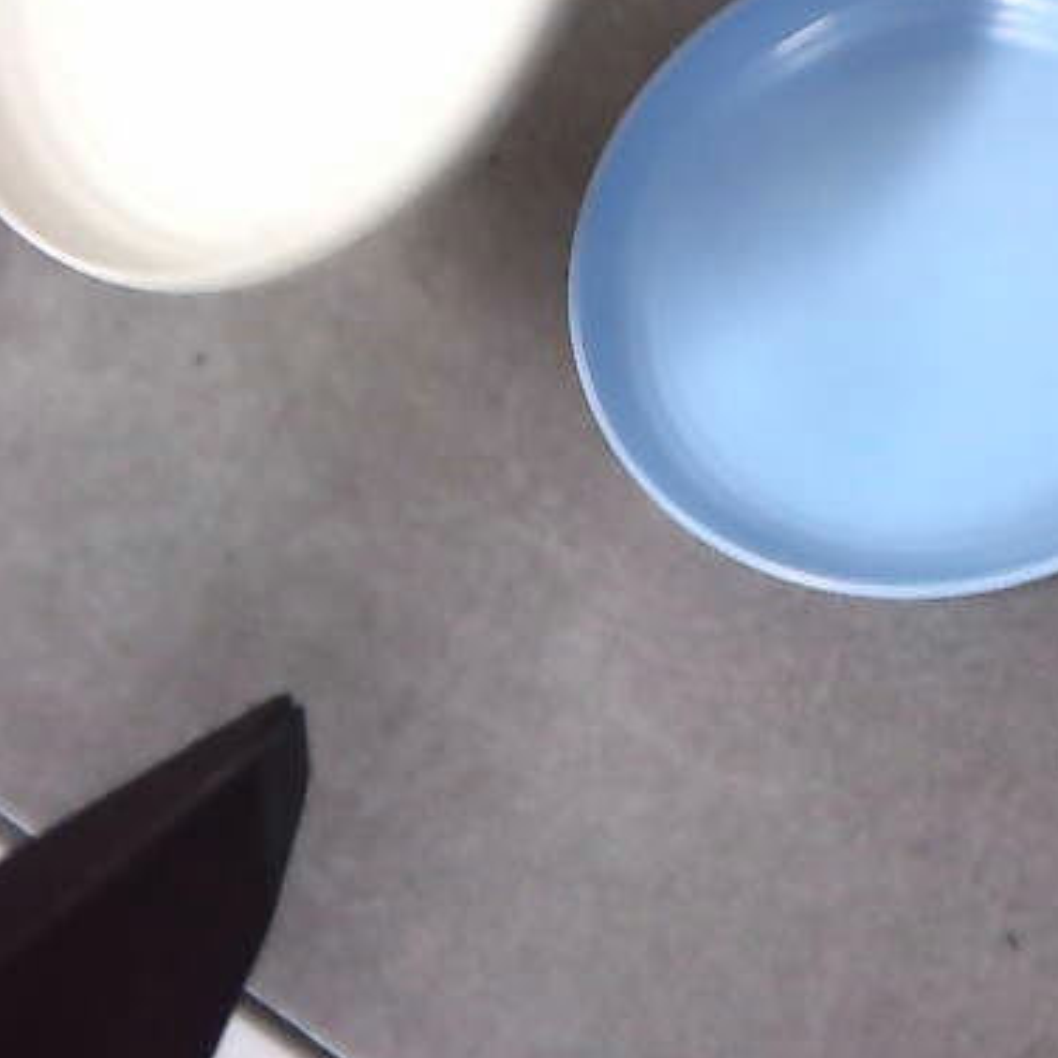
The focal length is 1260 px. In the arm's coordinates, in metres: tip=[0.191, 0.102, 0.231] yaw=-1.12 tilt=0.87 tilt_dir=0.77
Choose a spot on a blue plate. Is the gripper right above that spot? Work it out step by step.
Blue plate: pixel (946, 263)
Spot straight below the gripper: (992, 915)
Offset right in the picture ≈ 0.004 m
Offset up in the picture ≈ 0.172 m
Picture right, in the arm's axes = (cos(yaw), sin(yaw)) = (cos(-1.12), sin(-1.12)) = (0.436, -0.900)
Picture up, in the arm's axes = (-sin(yaw), cos(yaw)) = (0.900, 0.436)
Move = offset right · picture right + offset up · picture up = 0.004 · (0.436, -0.900) + 0.172 · (0.900, 0.436) = (0.157, 0.071) m
Target = tip + move = (0.191, 0.102) + (0.157, 0.071) = (0.348, 0.173) m
Length of the move = √(0.157² + 0.071²) = 0.172 m
Lined up (within 0.02 m)? 0.172 ≥ 0.02, so no
